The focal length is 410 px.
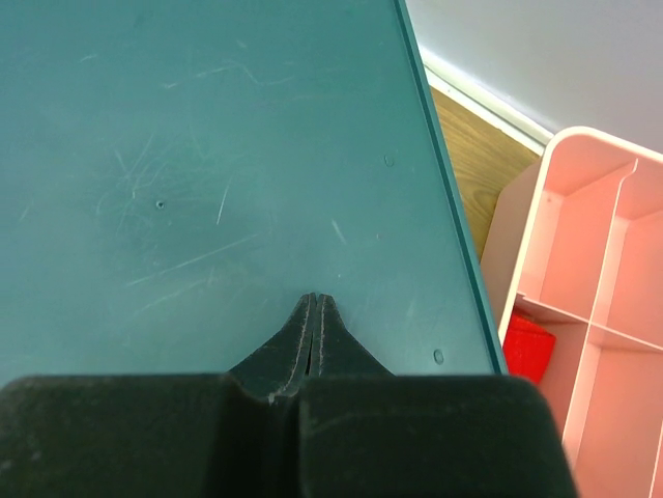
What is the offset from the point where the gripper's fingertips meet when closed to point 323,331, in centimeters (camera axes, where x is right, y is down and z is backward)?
(0.3, 0.1, 4.3)

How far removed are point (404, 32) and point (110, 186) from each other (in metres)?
0.14

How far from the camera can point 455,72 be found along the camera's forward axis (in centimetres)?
35.1

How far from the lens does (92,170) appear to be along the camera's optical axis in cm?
15.2

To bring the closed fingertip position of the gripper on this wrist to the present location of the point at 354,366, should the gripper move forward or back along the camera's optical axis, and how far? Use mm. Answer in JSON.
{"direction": "back", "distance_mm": 66}

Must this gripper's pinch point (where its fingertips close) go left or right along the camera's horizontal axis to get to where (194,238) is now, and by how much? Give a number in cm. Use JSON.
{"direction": "left", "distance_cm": 4.6}

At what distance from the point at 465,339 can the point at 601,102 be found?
26.0cm

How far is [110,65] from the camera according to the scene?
16.0 centimetres

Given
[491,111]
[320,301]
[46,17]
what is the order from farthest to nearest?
1. [491,111]
2. [46,17]
3. [320,301]

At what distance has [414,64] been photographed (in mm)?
177

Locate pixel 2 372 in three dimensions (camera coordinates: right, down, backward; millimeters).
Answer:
(-112, 41, -136)

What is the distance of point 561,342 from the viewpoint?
0.886 feet

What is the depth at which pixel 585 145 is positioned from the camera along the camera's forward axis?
10.35 inches

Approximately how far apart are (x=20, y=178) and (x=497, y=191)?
1.032ft

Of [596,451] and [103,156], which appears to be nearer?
[103,156]

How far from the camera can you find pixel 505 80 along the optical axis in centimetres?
33.8

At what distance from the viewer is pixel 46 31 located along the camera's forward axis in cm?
15.9

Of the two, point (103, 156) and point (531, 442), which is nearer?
point (531, 442)

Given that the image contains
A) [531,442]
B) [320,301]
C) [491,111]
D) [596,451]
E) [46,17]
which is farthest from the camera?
[491,111]

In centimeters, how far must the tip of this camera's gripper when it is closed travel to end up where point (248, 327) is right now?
2.7

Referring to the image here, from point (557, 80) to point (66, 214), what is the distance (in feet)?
1.11

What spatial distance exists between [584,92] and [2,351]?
0.38 m

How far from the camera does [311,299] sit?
14.0cm

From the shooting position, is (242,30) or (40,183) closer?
(40,183)

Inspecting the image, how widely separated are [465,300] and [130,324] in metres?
0.13

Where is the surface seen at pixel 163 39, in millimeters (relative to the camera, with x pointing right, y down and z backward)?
(-70, -87, -165)

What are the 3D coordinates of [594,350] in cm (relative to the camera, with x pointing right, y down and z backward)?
(20.2, 7.7, -31.3)
